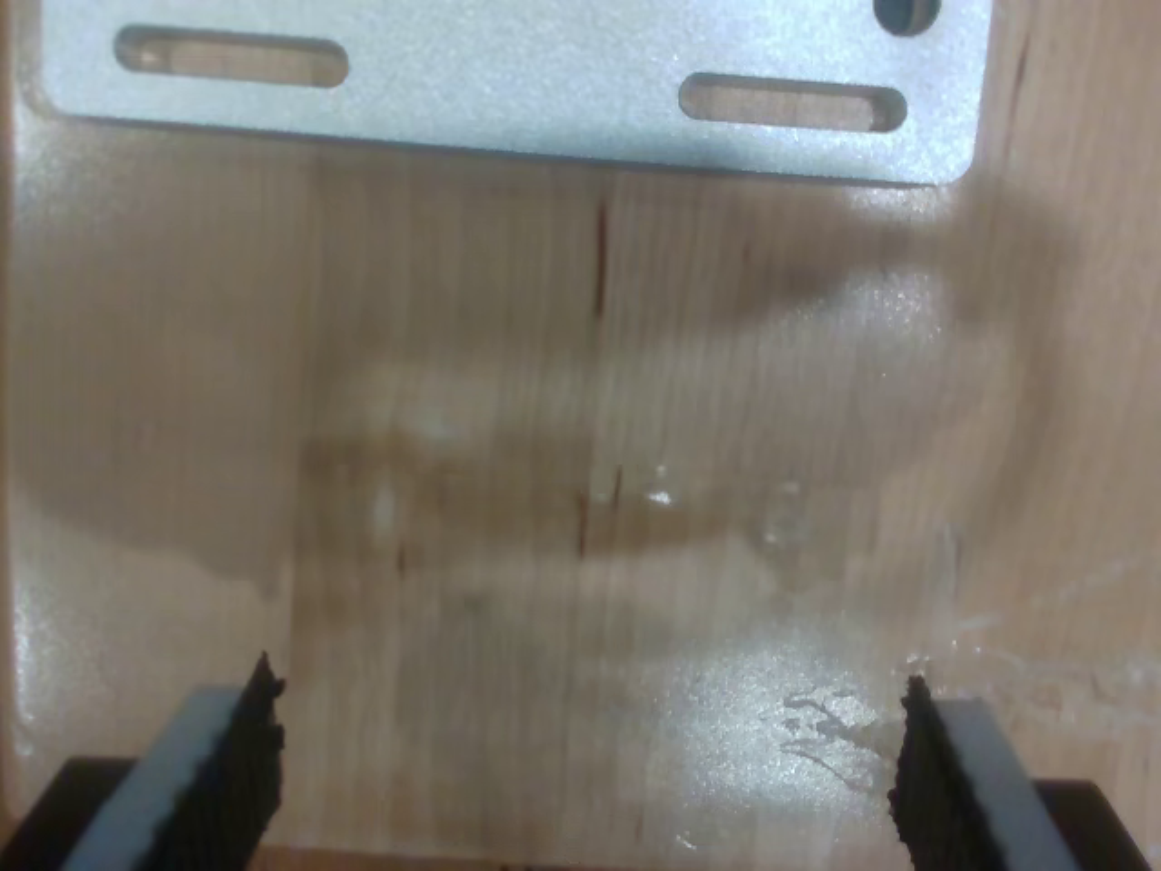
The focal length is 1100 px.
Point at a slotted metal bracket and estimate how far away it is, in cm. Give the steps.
Location: (517, 77)
Opposite edges: (46, 91), (980, 91)
Size in the image = 980 - 46 = 934 px
True size: about 12.8 cm
Depth = focal length * true size / size in the image = 1100 * 12.8 / 934 = 15.1 cm
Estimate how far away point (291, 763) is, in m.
0.178
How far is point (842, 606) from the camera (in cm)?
17.6
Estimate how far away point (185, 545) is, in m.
0.170
